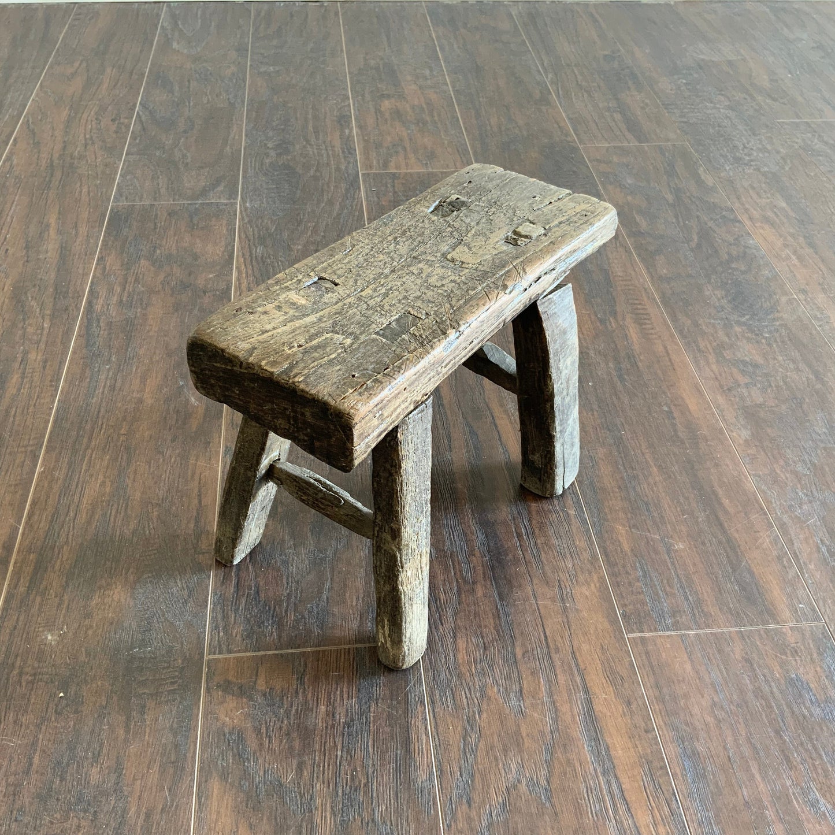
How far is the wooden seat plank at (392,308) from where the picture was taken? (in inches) 31.8in
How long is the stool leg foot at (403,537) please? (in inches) 6.8in
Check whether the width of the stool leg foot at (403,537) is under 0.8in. no
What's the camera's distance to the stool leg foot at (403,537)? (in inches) 33.5in
